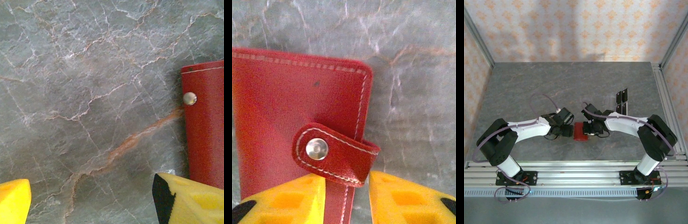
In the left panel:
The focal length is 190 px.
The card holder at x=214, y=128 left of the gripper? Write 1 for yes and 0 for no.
0
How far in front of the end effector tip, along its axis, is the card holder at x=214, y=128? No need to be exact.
1 cm
